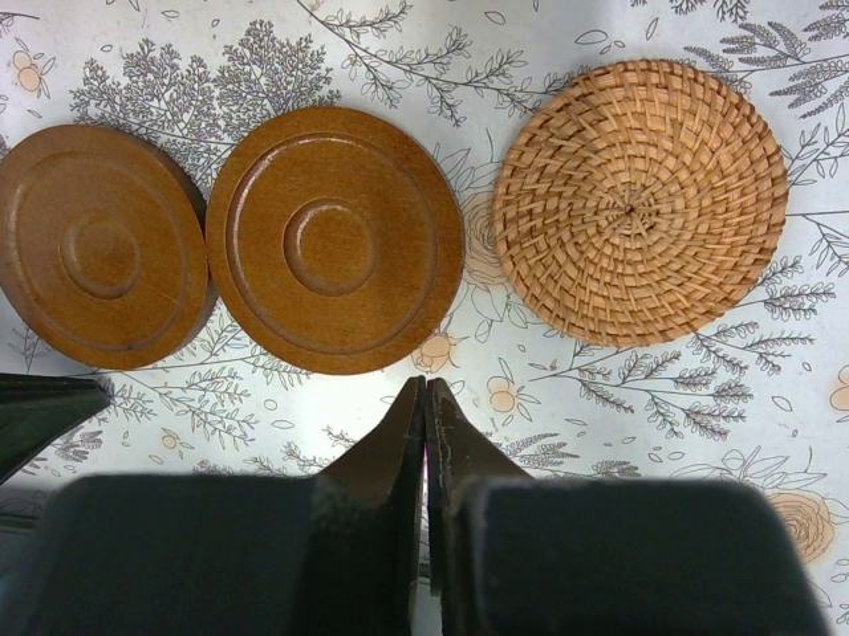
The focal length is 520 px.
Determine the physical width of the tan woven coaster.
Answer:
~10.6 centimeters
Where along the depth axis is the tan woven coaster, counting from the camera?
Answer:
~19.4 centimeters
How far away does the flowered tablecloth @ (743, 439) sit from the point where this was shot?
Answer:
~21.8 centimeters
